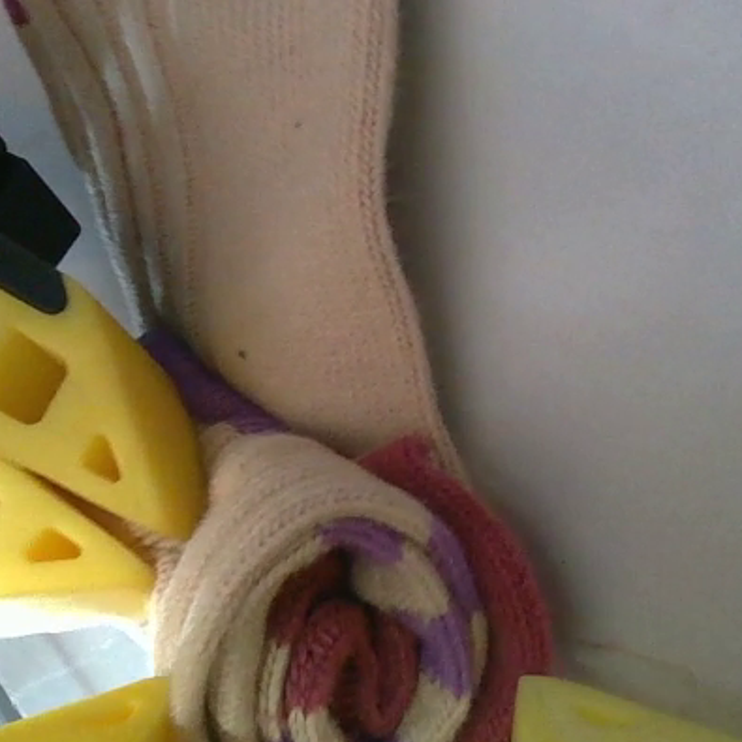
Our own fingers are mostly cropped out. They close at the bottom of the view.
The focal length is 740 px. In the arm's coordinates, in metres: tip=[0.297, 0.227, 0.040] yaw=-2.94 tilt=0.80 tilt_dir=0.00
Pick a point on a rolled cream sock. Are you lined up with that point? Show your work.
Rolled cream sock: pixel (350, 639)
Going straight down, the gripper lands at: (356, 714)
Offset right in the picture ≈ -0.001 m
Offset up in the picture ≈ 0.010 m
Picture right, in the arm's axes = (cos(yaw), sin(yaw)) = (cos(-2.94), sin(-2.94)) = (-0.980, -0.200)
Picture up, in the arm's axes = (-sin(yaw), cos(yaw)) = (0.200, -0.980)
Move = offset right * picture right + offset up * picture up = -0.001 * (-0.980, -0.200) + 0.010 * (0.200, -0.980) = (0.003, -0.010) m
Target = tip + move = (0.297, 0.227) + (0.003, -0.010) = (0.300, 0.217) m
Length of the move = sqrt(0.003^2 + (-0.010)^2) = 0.010 m
Lined up (within 0.02 m)? 0.010 < 0.02, so yes
